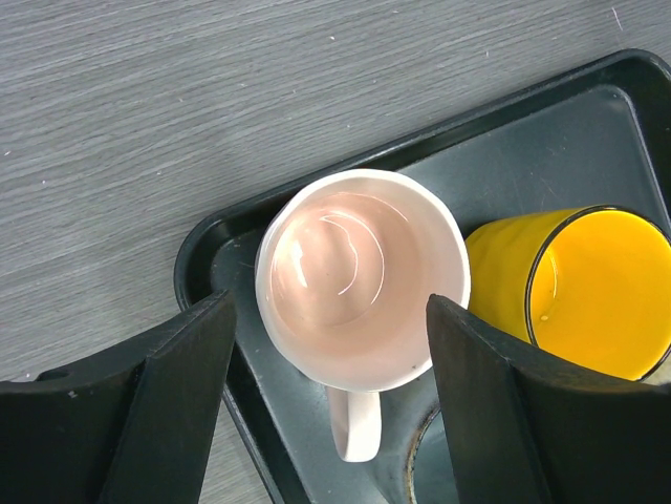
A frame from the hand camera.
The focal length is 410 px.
Operator: Toward the black tray seen at (581, 139), does the yellow cup seen at (574, 280) need to move up or down in the image?
Robot: up
Operator: Tell me if the gripper is on the right or left side of the yellow cup seen at (574, 280) as shown in the photo.
Robot: left
Operator: is the black tray seen at (581, 139) to the right of the robot's gripper?
Robot: yes
